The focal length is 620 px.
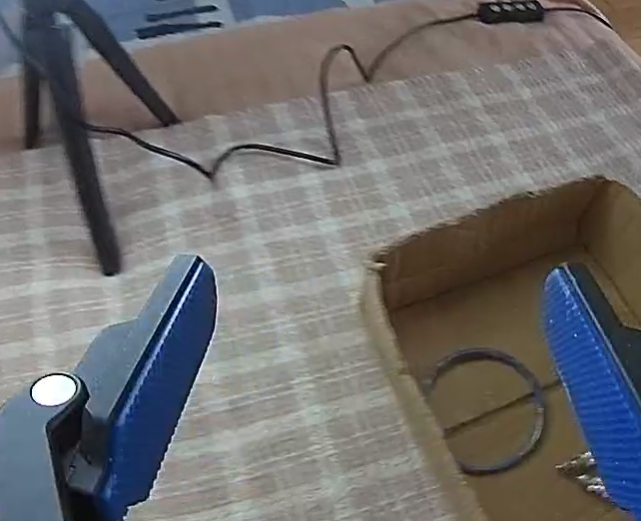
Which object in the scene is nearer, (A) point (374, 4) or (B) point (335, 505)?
(B) point (335, 505)

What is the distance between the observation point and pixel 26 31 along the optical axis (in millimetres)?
302

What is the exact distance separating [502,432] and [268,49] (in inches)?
13.92

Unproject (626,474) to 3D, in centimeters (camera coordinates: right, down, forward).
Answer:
(4.1, 3.2, 7.5)

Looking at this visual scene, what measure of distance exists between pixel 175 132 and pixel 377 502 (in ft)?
0.953

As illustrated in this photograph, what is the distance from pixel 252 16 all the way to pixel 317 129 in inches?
6.92

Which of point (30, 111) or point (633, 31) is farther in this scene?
point (633, 31)

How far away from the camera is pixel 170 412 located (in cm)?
9.5

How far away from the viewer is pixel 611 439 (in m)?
0.082

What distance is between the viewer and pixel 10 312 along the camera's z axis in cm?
35.3

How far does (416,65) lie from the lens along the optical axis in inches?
19.21

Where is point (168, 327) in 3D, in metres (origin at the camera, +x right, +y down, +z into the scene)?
(-0.025, 0.012, 0.099)

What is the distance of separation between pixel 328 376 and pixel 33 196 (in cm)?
23.8

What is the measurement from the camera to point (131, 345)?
93mm

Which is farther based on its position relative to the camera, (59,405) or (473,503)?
(473,503)

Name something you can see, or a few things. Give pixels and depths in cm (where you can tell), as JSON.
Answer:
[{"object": "bangle", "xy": [488, 410]}, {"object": "box", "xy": [513, 222], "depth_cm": 33.9}]

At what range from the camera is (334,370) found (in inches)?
13.55

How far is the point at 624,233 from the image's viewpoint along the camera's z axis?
346 millimetres
